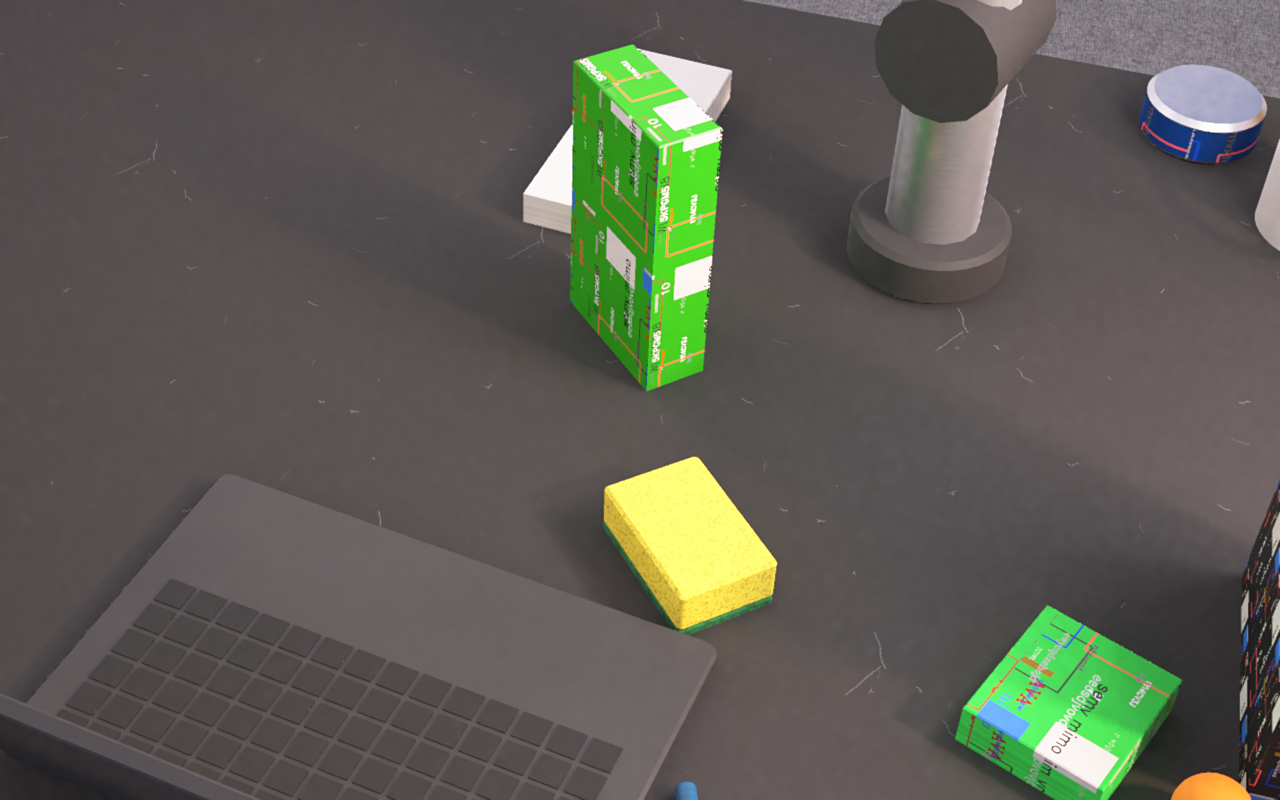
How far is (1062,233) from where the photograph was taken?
123.9 centimetres

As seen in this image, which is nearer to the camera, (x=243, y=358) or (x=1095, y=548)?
(x=1095, y=548)

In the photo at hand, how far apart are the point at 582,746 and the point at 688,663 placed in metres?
0.076

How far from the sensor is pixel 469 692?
91.9cm

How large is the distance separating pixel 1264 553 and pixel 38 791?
0.638m

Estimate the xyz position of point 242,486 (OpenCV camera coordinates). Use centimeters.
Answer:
(-22.3, 4.9, 102.0)

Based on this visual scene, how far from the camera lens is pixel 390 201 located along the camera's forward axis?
1237 mm

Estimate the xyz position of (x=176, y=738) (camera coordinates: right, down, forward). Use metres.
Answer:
(-0.228, 0.166, 0.892)

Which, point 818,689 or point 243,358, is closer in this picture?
point 818,689

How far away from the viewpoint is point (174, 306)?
114.9 cm

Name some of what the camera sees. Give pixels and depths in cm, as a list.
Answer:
- sponge (688, 546): 96.9 cm

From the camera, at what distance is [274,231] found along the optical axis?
1.209 metres

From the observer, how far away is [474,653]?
3.079 ft

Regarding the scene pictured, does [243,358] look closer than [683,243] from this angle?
No

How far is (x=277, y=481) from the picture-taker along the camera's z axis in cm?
104.0

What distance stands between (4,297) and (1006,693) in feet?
2.189

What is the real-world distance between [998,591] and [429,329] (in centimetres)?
38.9

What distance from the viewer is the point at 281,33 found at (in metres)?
1.387
